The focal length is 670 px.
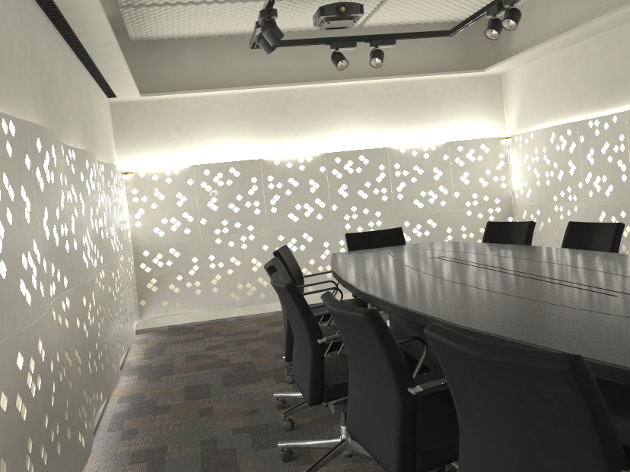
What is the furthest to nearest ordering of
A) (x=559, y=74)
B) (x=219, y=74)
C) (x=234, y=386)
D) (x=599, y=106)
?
(x=219, y=74)
(x=559, y=74)
(x=599, y=106)
(x=234, y=386)

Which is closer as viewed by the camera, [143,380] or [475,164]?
[143,380]

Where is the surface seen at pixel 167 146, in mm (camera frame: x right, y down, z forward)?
(-1323, -803, 6007)

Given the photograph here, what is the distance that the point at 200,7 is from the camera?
4.93 m

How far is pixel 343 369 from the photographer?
8.44ft

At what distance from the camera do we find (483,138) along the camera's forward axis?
21.0ft

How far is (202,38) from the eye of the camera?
6.02 metres

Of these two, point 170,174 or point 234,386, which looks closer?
point 234,386

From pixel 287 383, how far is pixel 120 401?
95 centimetres

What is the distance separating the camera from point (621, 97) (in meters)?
4.84

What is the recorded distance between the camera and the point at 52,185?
2.60m

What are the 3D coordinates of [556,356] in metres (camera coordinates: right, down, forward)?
(0.40, 0.20, 1.13)

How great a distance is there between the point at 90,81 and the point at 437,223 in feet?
10.9

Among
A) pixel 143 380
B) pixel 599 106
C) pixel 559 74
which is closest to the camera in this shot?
pixel 143 380

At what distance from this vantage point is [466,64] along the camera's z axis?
21.3ft

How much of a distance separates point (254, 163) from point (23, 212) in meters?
3.93

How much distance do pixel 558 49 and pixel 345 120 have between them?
195 cm

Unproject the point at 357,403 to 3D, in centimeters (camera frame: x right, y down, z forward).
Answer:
(12, 49, 199)

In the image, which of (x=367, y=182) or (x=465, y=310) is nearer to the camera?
(x=465, y=310)

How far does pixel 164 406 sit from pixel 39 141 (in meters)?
1.75

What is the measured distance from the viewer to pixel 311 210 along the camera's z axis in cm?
628

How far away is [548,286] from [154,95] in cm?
427

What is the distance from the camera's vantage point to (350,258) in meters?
3.97
